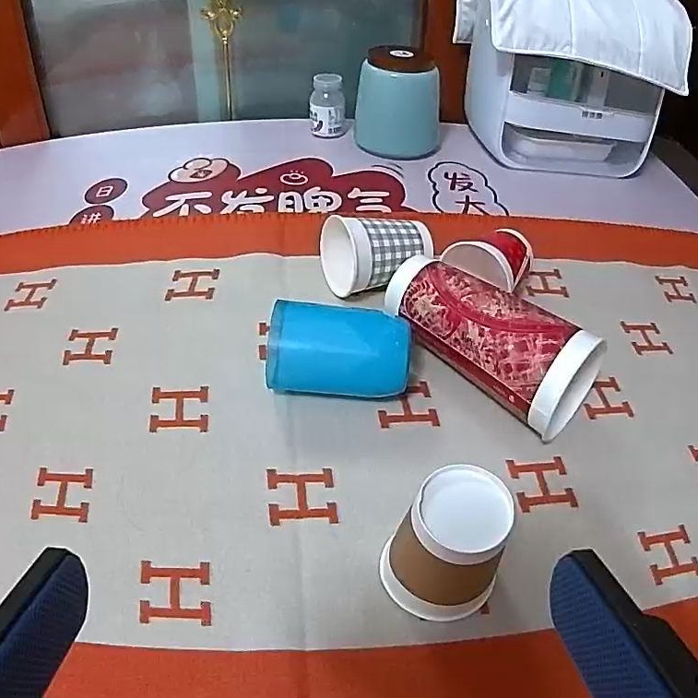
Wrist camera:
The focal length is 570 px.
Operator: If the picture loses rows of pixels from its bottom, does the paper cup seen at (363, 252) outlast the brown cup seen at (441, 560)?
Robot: yes
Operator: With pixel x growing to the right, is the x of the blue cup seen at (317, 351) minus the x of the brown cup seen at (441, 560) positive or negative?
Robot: negative
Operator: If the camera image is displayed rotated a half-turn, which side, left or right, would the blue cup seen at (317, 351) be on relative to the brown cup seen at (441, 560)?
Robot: right
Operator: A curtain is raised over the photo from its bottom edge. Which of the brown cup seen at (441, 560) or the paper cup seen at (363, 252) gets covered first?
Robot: the brown cup
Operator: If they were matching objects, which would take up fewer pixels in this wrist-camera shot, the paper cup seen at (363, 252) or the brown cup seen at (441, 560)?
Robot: the paper cup
